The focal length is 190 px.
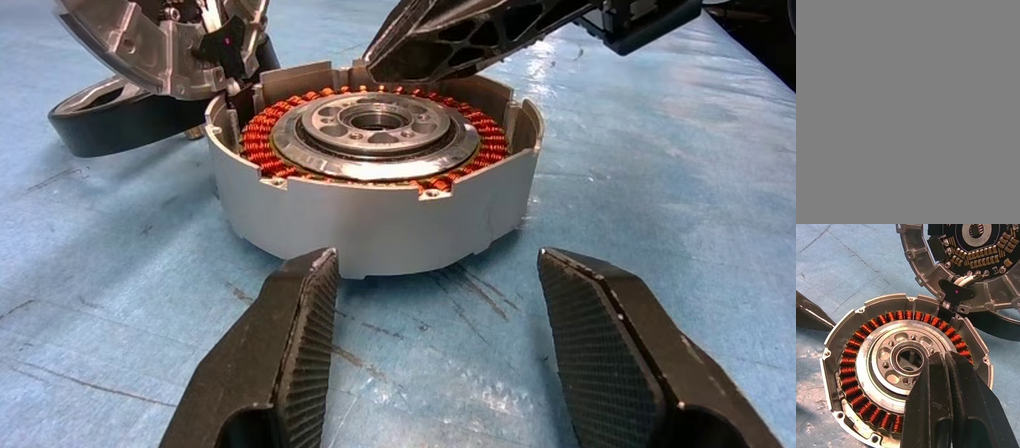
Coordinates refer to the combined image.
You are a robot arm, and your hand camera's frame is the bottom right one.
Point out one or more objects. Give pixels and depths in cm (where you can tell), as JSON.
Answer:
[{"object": "spoked rotor", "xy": [883, 361], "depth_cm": 10.9}, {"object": "black ring", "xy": [1011, 323]}]

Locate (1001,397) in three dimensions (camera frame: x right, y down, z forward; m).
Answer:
(0.066, 0.043, 0.133)

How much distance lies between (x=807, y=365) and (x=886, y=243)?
6.17 inches

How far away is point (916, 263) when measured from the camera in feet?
0.412

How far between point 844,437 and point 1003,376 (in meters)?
0.116

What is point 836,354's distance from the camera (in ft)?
0.381

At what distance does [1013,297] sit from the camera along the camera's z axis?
10.3 cm

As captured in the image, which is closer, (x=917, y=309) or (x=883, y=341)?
(x=883, y=341)

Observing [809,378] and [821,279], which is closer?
[809,378]

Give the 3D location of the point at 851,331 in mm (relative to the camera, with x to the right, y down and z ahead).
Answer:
(-36, -3, 126)

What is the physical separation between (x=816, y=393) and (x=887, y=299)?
0.076 m

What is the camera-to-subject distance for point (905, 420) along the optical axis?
0.060m

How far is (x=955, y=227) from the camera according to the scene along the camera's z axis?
0.104 m

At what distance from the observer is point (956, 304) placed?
12.5 cm

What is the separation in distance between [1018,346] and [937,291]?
0.087 metres

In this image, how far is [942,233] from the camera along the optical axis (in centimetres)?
11.0

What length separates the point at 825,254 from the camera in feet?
0.669

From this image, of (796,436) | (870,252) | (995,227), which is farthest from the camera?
(870,252)
